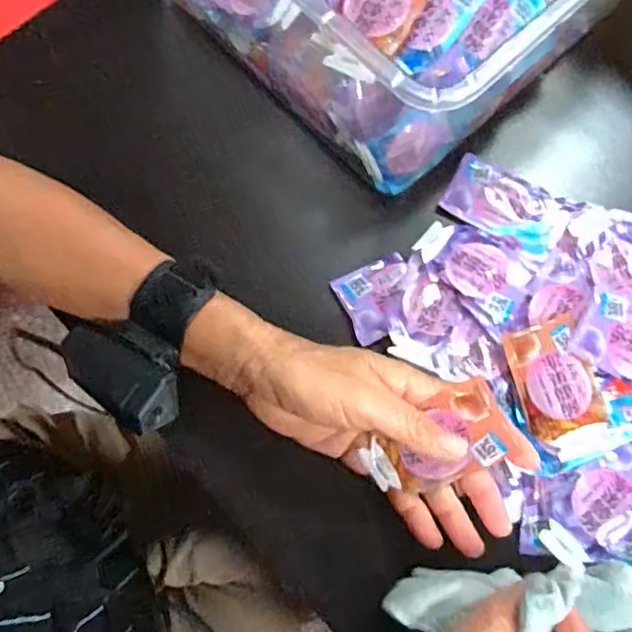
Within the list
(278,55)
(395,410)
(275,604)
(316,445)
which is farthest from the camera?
(275,604)

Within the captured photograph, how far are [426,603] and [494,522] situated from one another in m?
0.056

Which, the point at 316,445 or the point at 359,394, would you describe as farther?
the point at 316,445

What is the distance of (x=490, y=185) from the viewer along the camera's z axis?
393 millimetres

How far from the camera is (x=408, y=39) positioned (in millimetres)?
333

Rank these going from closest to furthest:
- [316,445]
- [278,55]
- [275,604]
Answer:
[316,445]
[278,55]
[275,604]

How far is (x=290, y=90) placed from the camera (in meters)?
0.374

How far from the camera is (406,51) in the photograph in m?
0.333

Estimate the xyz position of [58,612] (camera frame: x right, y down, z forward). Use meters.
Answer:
(-0.158, 0.182, 0.360)

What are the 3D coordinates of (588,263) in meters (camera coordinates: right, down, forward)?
(0.169, -0.032, 0.363)

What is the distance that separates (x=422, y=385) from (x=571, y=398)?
0.318 feet

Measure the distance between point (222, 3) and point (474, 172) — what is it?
0.195 meters

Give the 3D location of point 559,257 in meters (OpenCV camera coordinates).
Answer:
(0.153, -0.037, 0.367)

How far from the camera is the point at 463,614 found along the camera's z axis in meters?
0.289

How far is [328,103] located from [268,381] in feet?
0.583

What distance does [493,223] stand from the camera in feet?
1.266

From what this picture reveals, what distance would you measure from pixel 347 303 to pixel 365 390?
90 millimetres

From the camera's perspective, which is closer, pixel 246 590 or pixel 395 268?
pixel 395 268

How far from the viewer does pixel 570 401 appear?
0.340 metres

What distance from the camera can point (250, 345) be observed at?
308mm

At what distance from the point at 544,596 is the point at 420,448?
0.086 meters

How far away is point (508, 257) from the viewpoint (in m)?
0.369

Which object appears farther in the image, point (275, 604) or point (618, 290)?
point (275, 604)
